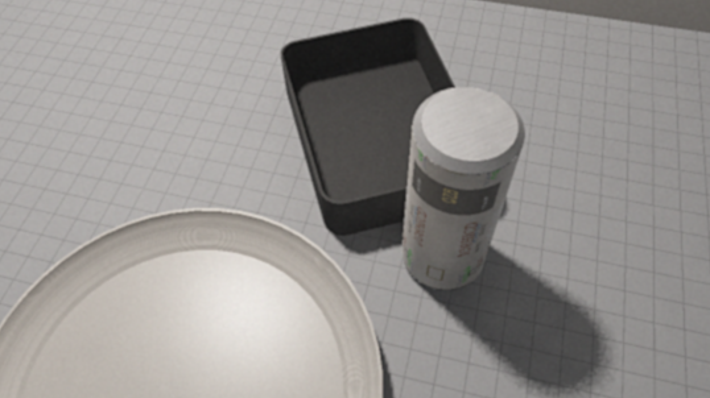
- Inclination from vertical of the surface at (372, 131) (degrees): 90 deg
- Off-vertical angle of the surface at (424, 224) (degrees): 0 deg
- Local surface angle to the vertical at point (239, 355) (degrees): 90 deg
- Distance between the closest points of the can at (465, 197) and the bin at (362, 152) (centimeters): 0.6 cm
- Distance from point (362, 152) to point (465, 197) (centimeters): 16.4 cm
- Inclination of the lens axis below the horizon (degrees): 57 deg
